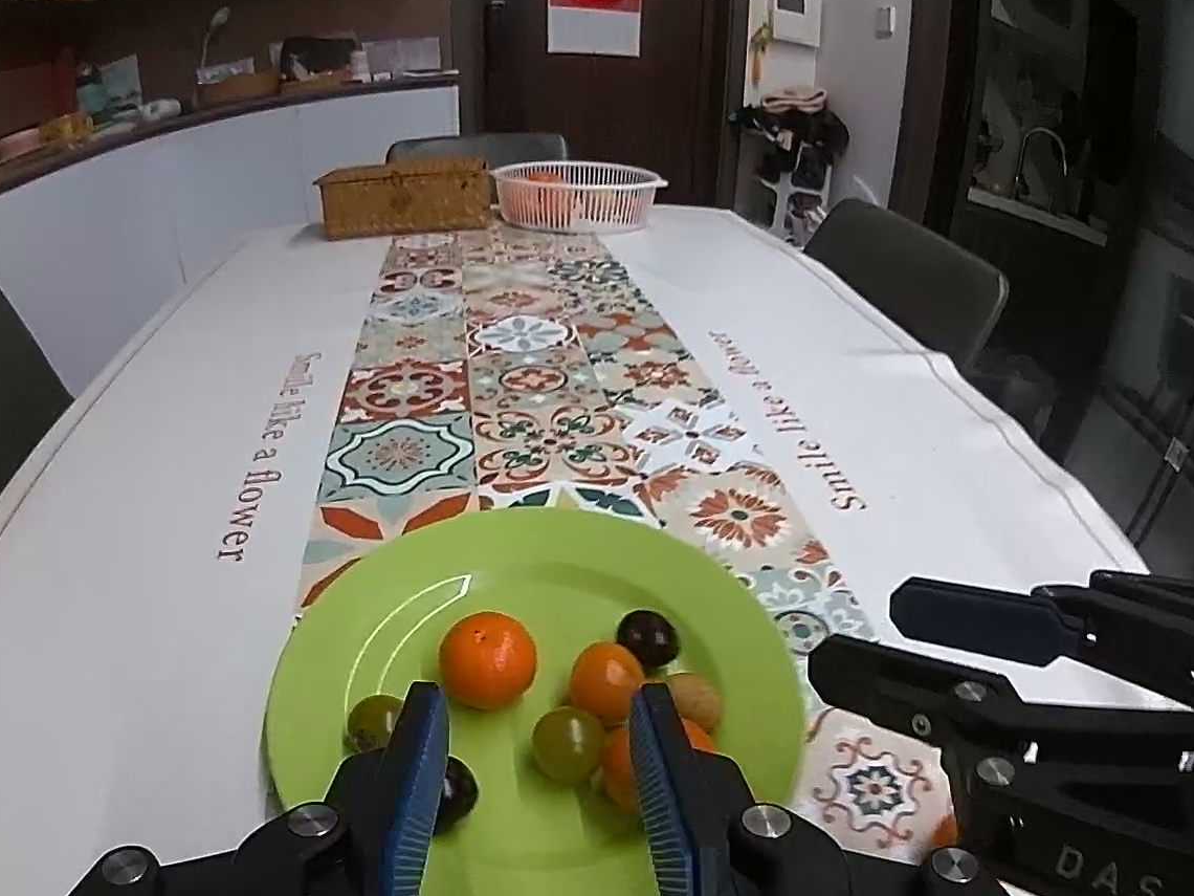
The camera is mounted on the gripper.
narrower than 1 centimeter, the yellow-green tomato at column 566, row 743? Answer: No.
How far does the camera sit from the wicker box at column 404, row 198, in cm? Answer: About 83.2 centimeters.
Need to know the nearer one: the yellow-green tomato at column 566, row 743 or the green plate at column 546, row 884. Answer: The green plate.
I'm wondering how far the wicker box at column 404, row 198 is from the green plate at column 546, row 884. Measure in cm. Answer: About 90.3 centimeters.
